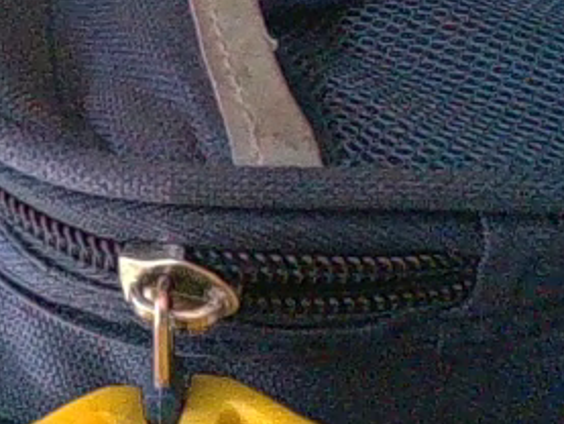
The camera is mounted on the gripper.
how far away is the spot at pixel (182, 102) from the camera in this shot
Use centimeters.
9.7 centimeters
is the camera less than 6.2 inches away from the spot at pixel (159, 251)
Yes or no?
yes
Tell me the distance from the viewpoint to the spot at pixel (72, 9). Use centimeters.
11.3 centimeters
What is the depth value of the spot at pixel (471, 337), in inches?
4.1 inches
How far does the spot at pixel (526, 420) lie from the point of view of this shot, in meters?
0.110 meters
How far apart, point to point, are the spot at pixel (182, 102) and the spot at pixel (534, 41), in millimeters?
47 millimeters
